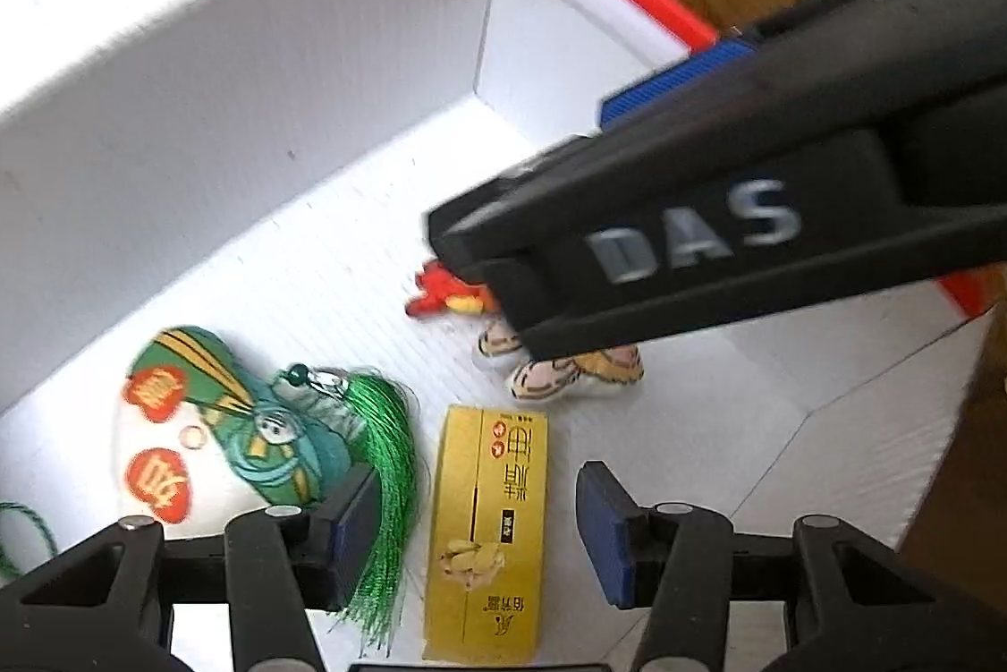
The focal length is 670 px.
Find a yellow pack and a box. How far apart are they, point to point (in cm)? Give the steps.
Yellow pack: at (488, 504), depth ≈ 20.3 cm
Box: at (241, 165), depth ≈ 22.3 cm
Gap across the image ≈ 14.2 cm
Depth gap = 22.3 − 20.3 = 2.0 cm
Straight-line distance = √(gap across the image² + depth gap²) = √(14.2² + 2.0²) = 14.3 cm
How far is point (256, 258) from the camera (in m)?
0.244
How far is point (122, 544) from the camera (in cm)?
8.4
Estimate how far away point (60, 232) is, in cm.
17.8
